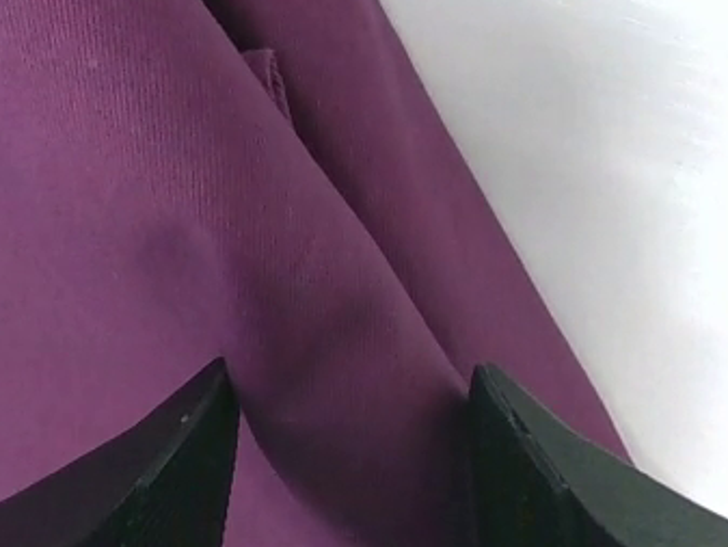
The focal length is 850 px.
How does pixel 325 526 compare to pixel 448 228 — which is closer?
pixel 325 526

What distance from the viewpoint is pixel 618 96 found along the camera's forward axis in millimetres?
171

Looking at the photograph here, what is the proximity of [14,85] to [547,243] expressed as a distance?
114 mm

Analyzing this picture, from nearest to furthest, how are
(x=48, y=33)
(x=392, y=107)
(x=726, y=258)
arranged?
1. (x=48, y=33)
2. (x=392, y=107)
3. (x=726, y=258)

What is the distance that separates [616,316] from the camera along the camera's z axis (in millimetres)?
189

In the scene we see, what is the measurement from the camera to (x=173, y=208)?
12.4 centimetres

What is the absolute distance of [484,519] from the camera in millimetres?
138

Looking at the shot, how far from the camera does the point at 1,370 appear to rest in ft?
0.572

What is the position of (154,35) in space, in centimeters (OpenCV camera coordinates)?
(-3.1, -3.5, 12.2)

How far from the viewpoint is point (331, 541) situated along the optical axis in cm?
13.9

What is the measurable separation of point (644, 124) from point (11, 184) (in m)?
0.123

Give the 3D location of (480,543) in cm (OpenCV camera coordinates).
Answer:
(2.0, 4.6, 14.3)

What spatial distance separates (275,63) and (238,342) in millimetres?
46

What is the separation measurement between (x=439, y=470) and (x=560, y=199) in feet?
0.242

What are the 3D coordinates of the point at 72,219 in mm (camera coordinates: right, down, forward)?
(-50, -9, 144)

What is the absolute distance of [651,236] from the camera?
180mm

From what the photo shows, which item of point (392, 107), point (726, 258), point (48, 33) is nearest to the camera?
point (48, 33)

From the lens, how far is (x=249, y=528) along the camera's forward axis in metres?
0.155

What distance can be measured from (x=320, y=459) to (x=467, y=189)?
0.254 ft

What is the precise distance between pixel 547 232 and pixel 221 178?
9.0 centimetres

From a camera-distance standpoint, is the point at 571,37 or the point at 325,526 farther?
the point at 571,37

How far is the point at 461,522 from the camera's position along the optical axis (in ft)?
0.456

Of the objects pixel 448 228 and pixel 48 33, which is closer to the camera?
pixel 48 33
